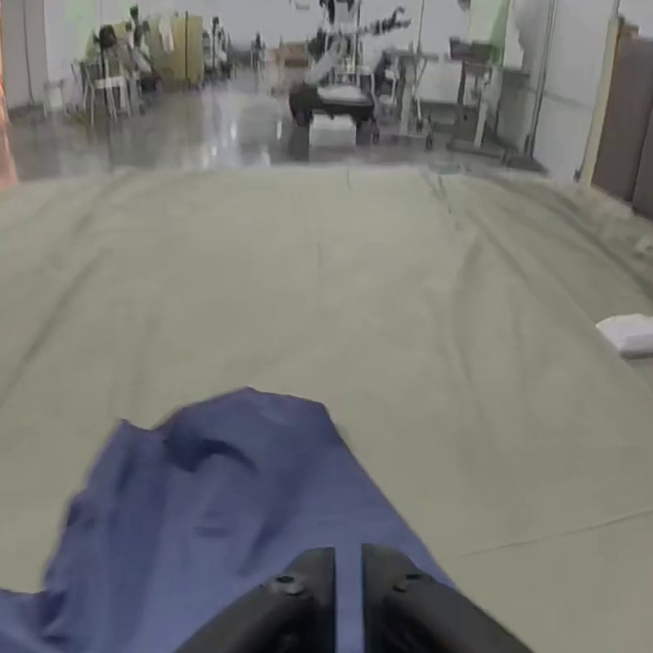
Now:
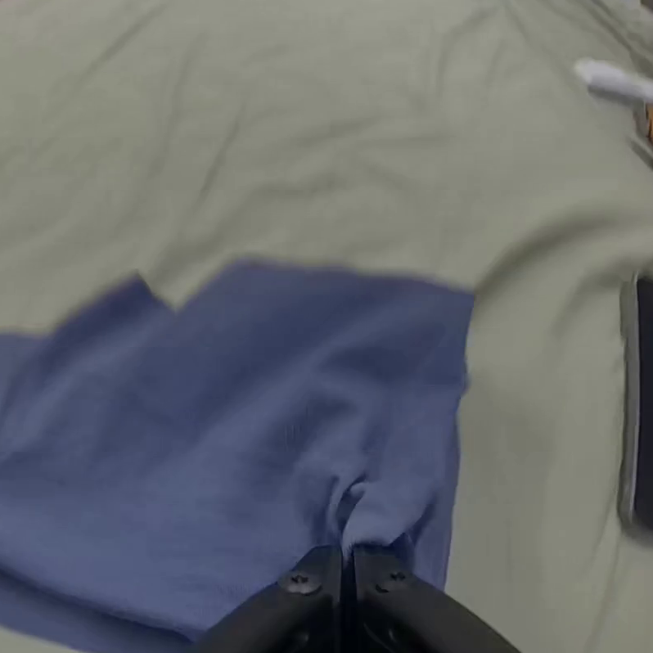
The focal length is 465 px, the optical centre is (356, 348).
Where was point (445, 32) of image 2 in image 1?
[446, 301]
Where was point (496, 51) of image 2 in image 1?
[511, 324]
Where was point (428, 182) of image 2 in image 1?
[521, 616]
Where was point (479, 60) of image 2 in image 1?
[500, 346]
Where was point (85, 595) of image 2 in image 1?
out of view
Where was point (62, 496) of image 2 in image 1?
out of view
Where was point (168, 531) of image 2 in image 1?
out of view
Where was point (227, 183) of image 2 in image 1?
out of view
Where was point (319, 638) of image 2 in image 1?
on the gripper
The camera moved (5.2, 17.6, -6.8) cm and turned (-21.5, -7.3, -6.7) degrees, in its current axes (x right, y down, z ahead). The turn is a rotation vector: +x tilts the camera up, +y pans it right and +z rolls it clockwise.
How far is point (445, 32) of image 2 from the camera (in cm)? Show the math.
Match in image 1: (446, 301)
Lens distortion: too large to triangulate
Depth by eye ≈ 45.3 cm
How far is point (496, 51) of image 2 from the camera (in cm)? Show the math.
Match in image 1: (511, 324)
Lens distortion: too large to triangulate
Depth by eye ≈ 43.0 cm
